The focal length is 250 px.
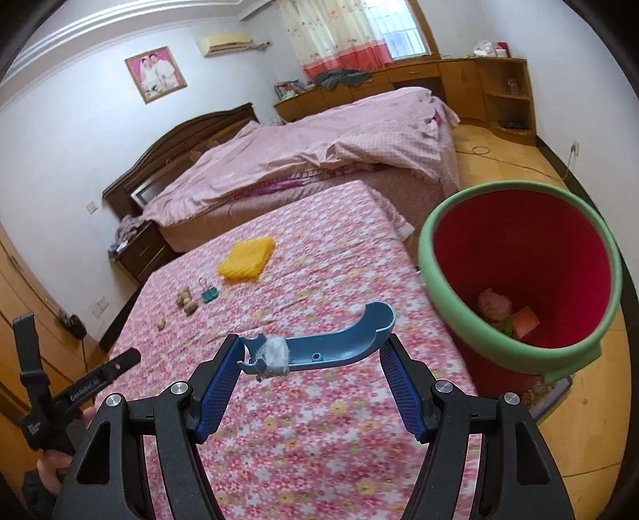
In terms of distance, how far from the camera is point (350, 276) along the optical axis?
26.7 centimetres

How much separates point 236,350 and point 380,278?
7.01 inches

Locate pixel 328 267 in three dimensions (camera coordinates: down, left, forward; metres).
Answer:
(-0.007, -0.017, 0.292)

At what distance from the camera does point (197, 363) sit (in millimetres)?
264

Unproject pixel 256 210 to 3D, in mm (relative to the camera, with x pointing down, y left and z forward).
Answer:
(-262, 236, 982)

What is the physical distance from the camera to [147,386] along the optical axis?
265 mm

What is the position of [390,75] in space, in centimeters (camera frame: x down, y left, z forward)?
(-225.6, -86.8, 204.2)

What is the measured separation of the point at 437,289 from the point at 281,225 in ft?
0.988

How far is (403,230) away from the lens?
20.39 inches

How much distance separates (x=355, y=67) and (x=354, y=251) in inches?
130.80

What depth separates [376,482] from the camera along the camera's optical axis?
0.380 feet

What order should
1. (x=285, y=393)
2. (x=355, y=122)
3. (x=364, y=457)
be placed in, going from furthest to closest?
1. (x=355, y=122)
2. (x=285, y=393)
3. (x=364, y=457)

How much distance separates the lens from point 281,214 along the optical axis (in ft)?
1.503

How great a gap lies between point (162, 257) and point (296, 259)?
1.751 m

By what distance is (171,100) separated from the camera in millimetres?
1736

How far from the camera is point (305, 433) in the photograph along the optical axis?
0.163m

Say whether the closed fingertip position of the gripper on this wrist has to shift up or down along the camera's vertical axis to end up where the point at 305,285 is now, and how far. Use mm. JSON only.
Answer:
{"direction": "up", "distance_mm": 23}

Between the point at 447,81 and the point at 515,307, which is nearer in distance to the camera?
the point at 515,307

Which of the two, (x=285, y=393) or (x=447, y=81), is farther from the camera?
(x=447, y=81)

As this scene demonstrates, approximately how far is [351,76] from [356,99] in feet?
1.034

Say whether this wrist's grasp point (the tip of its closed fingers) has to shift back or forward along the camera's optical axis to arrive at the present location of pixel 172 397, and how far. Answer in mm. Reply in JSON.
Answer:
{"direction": "back", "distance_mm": 67}

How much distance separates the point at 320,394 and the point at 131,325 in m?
0.455

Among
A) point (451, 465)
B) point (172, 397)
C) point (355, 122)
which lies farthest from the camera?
point (355, 122)

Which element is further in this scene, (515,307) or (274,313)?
(515,307)

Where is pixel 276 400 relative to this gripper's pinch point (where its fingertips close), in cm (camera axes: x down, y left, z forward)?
(7.3, 3.4, 6.4)

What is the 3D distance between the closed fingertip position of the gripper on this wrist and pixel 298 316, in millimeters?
128

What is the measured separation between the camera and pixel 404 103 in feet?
3.548
